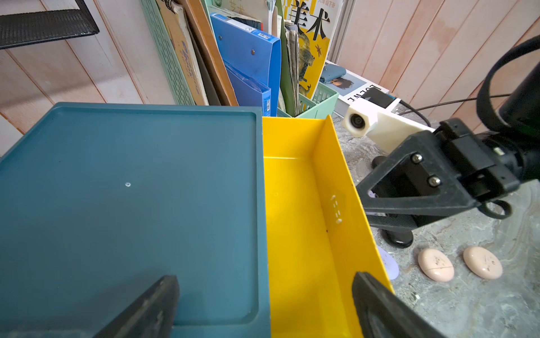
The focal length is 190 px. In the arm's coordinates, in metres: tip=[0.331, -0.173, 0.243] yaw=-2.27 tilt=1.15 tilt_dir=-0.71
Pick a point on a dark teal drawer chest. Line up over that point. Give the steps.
Dark teal drawer chest: pixel (125, 187)
Spot straight below the gripper: (265, 284)
Gap right in the image ≈ -0.103 m
Gap up in the image ≈ 0.060 m
Image right, in the arm's axes = (cos(yaw), sin(yaw)) = (cos(-2.27), sin(-2.27)) = (-0.644, -0.765)
Image up, in the arm's axes = (-sin(yaw), cos(yaw)) = (0.765, -0.644)
Move = gap right · image right + gap up · image up = -0.103 · (-0.644, -0.765) + 0.060 · (0.765, -0.644) = (0.112, 0.040) m
Goal = tip + move = (0.331, -0.173) + (0.112, 0.040) = (0.443, -0.133) m
Distance to move = √(0.112² + 0.040²) = 0.119 m
Lined up before the move (within 0.02 m)? 0.119 ≥ 0.02, so no
